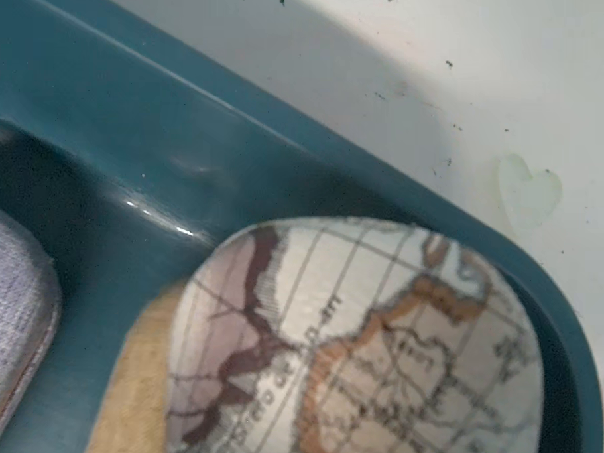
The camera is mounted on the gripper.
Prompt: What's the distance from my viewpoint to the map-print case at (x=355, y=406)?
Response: I'd say 6.0 centimeters.

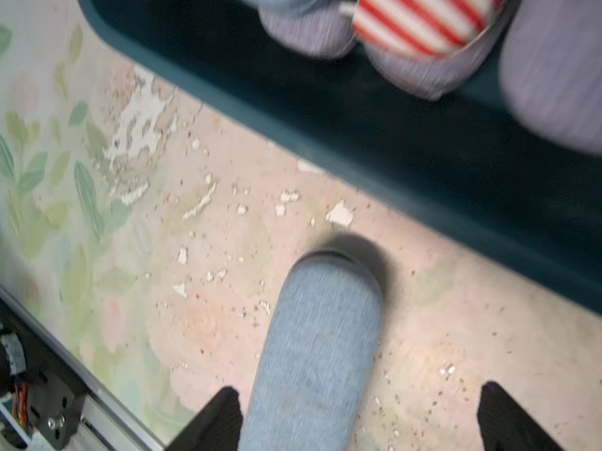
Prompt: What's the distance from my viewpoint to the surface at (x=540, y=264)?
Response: I'd say 8.1 centimeters.

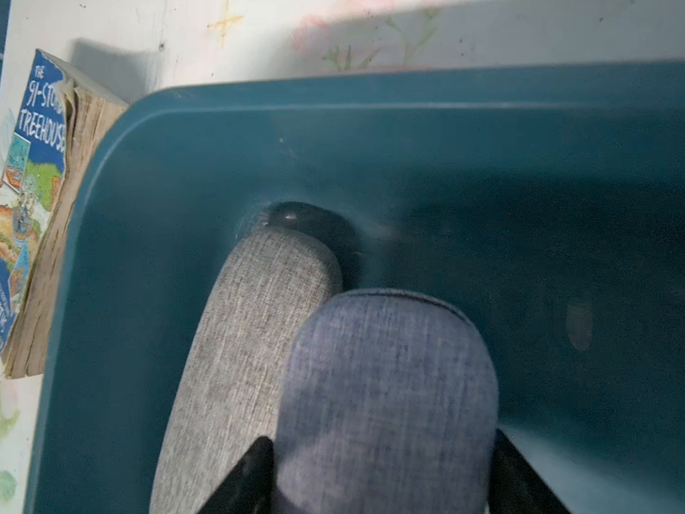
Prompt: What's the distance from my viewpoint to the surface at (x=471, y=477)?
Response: I'd say 7.1 centimeters.

